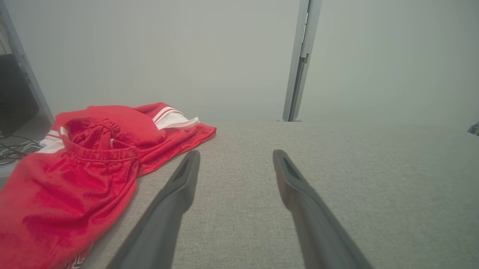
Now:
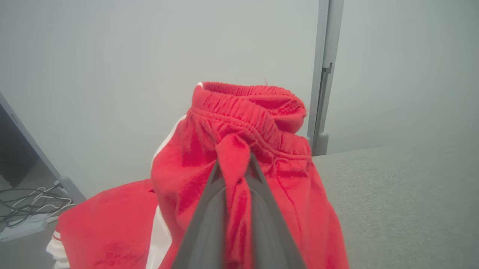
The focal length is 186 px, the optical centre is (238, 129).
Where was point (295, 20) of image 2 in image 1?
[279, 11]
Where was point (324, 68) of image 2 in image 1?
[301, 58]
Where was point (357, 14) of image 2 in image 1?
[333, 14]
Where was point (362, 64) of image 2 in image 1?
[334, 59]
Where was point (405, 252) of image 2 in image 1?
[312, 165]
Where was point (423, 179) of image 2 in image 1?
[351, 137]
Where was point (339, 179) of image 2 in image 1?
[285, 129]
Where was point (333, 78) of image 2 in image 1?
[309, 67]
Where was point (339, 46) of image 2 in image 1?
[316, 40]
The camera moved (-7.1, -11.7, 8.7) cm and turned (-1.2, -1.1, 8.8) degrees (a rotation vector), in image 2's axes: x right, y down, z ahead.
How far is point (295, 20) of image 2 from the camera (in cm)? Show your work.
Match in image 1: (279, 11)
Lens distortion: small
With the camera's turn undone = (279, 11) rotated by (1.2, 1.1, -8.8) degrees = (264, 0)
Shift in x = 264 − 295 = -31 px
Pixels from centre = 264 − 238 = 26 px
Depth = (focal length × move right − pixels from centre × move ahead) / shift = (186 × (-7.1) − 26 × 8.7) / (-31) = (-1320.6 − 226.2) / (-31) = -1546.8 / (-31) = 49.9 cm
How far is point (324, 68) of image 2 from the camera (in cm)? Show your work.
Match in image 1: (301, 58)
Lens distortion: small
With the camera's turn undone = (301, 58) rotated by (1.2, 1.1, -8.8) degrees = (293, 44)
Shift in x = 293 − 324 = -31 px
Pixels from centre = 293 − 238 = 55 px
Depth = (focal length × move right − pixels from centre × move ahead) / shift = (186 × (-7.1) − 55 × 8.7) / (-31) = (-1320.6 − 478.5) / (-31) = -1799.1 / (-31) = 58.0 cm
